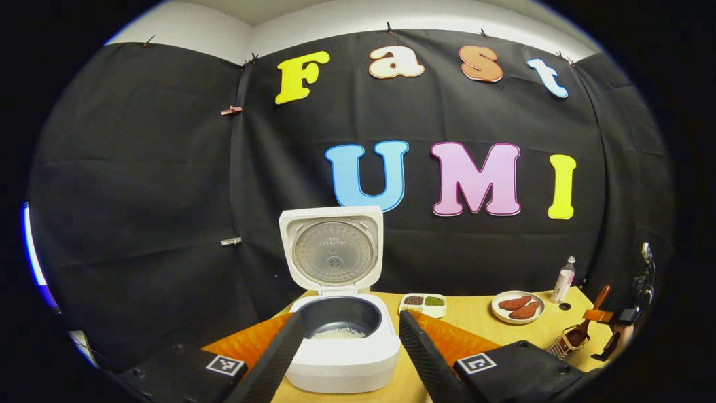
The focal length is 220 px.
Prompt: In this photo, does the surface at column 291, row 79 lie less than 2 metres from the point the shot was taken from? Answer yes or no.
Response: yes

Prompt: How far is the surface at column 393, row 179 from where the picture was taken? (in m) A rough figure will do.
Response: around 0.83 metres

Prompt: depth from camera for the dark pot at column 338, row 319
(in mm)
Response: around 511 millimetres

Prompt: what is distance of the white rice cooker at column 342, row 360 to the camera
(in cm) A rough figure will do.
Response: around 25 centimetres

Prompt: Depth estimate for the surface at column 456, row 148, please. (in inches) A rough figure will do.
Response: around 29 inches

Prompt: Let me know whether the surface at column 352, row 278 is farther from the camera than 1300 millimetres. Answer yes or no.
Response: no

